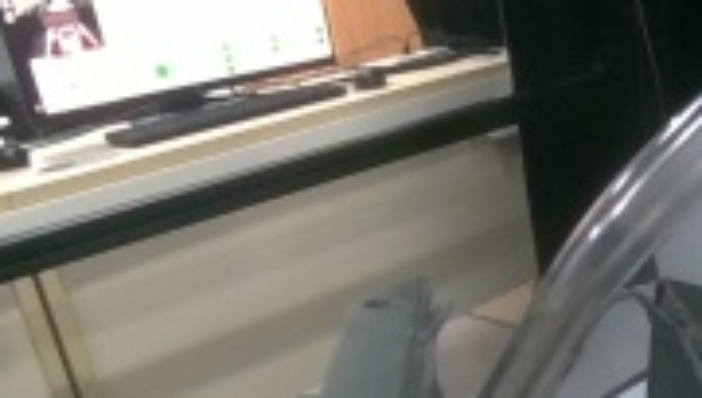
Tell me the distance between the camera and the surface at (442, 158). (Unit: meters) Just the number.
1.68

Compare the surface at (618, 52) with the surface at (352, 197): which one is closer to the camera?
surface at (618, 52)

Camera-to-surface at (274, 228) range, in meters? Just the number.
1.50

Estimate the distance between the camera and the surface at (29, 325). (Unit: meters) Just the number.
1.27

Let me know the depth of the surface at (286, 37). (Unit: meters) Just the number.
1.77

Not the pixel distance, the real one: how far is the surface at (618, 52) from the surface at (442, 158), in meters? Just the number.
0.45

Let me know the depth of the surface at (532, 68). (Unit: meters) Just the number.
1.32

